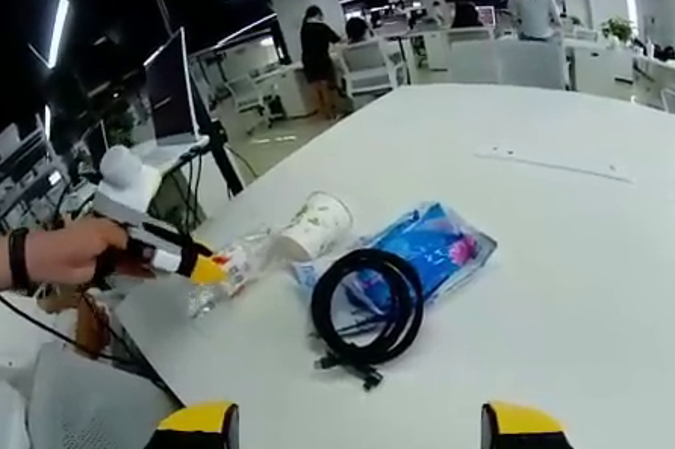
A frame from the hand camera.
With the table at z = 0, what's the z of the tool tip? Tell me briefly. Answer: The tool tip's height over the table is 12.7 cm.
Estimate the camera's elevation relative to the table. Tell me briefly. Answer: The camera is 25.2 cm above the table.
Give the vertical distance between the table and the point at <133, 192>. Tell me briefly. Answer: The point at <133, 192> is 19.1 cm above the table.
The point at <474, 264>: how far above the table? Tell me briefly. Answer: The point at <474, 264> is 1.6 cm above the table.
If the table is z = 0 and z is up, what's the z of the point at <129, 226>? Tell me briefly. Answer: Measured up from the table, the point at <129, 226> is at 16.3 cm.
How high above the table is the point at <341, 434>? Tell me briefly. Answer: Relative to the table, the height of the point at <341, 434> is 0.0 cm.
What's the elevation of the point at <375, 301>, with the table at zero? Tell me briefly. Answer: The point at <375, 301> is 1.6 cm above the table.
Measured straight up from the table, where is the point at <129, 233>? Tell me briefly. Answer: Measured up from the table, the point at <129, 233> is at 15.7 cm.
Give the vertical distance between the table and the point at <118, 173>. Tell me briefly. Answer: The point at <118, 173> is 21.9 cm above the table.
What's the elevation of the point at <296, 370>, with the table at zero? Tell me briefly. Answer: Relative to the table, the height of the point at <296, 370> is 0.0 cm.
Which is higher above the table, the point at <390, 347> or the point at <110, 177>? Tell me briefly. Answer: Of the point at <390, 347> and the point at <110, 177>, the point at <110, 177> is higher.
